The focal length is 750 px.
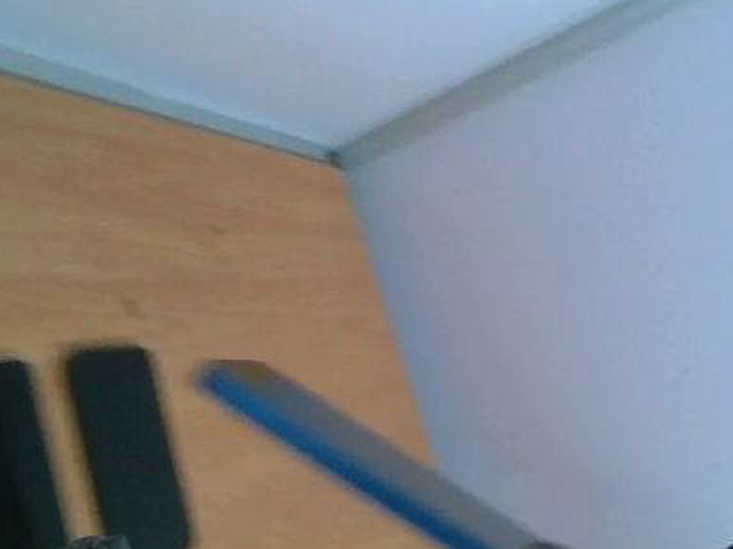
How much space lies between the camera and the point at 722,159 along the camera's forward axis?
0.755 m

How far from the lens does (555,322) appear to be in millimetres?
836

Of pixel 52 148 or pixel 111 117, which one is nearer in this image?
pixel 52 148

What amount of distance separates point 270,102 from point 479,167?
25.4 centimetres

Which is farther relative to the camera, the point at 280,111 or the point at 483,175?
the point at 483,175

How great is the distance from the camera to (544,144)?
0.843m

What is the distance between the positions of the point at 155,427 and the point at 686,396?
21.54 inches

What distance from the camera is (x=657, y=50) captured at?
2.575 feet

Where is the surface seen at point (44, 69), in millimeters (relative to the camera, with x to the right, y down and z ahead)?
(-243, -155, 591)

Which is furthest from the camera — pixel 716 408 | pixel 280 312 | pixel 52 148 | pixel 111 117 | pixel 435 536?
pixel 716 408

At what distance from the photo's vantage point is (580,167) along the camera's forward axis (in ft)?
2.704

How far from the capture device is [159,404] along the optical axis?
1.751 feet

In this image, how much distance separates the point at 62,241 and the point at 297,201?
1.054 feet

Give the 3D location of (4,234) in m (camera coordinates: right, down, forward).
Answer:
(-0.228, -0.025, 0.489)

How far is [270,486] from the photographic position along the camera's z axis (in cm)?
60.8

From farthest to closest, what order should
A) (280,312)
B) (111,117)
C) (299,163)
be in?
(299,163) > (280,312) > (111,117)

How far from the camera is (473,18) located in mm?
734

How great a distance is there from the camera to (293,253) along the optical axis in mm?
765

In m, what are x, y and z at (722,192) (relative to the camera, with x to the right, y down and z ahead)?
(0.368, -0.085, 0.755)

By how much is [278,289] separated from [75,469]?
0.955 feet

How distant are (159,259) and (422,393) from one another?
415 mm

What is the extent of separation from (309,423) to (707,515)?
0.692 metres

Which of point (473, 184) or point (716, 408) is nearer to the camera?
point (716, 408)
